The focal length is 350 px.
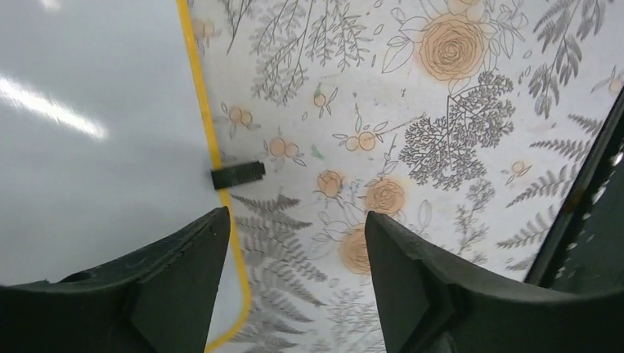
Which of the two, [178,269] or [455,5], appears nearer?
[178,269]

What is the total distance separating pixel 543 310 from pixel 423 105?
8.02 inches

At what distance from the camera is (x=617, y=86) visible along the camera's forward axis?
0.733 ft

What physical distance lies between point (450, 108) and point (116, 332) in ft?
0.735

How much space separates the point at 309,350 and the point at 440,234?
0.454ft

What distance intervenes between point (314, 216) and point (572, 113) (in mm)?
181

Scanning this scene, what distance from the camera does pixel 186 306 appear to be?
9.9 centimetres

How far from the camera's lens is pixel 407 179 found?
24.4 centimetres

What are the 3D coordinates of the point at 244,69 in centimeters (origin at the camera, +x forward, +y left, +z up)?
(23.4, 4.5, 7.2)

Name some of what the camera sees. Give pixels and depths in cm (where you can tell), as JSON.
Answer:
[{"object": "floral tablecloth", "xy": [458, 116], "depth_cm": 23.3}, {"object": "whiteboard", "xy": [57, 100]}]

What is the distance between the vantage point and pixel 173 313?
0.291ft

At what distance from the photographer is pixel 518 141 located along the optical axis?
23.4cm

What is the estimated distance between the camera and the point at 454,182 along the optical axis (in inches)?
9.57

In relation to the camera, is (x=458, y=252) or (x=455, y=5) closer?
(x=455, y=5)

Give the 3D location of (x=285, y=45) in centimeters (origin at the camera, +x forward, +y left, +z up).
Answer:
(22.9, 1.7, 8.6)

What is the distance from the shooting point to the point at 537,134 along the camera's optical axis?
233 mm

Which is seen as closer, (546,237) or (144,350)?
(144,350)

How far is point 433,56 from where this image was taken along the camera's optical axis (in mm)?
225
